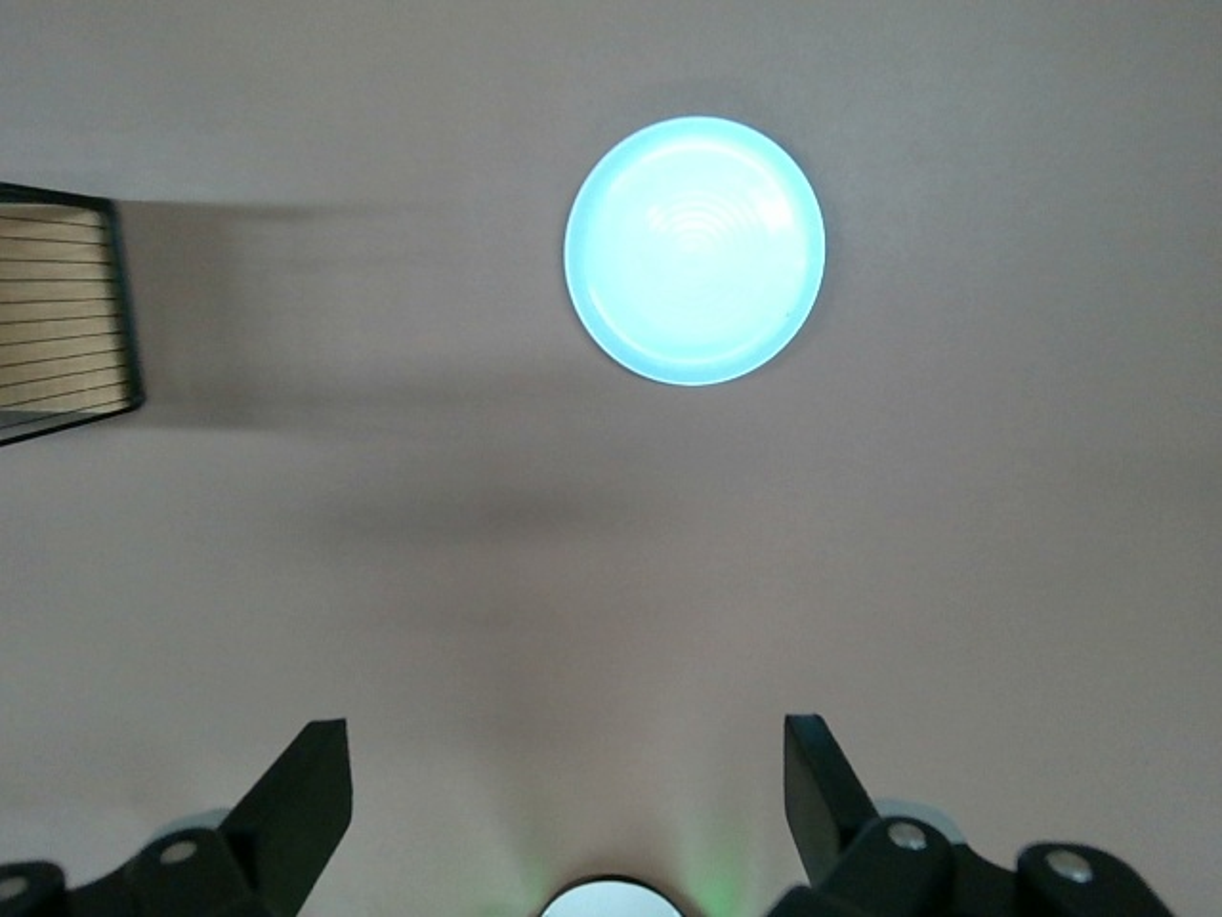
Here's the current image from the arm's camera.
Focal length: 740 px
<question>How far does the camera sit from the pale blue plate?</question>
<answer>21.2 in</answer>
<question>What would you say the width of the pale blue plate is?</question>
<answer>7.4 in</answer>
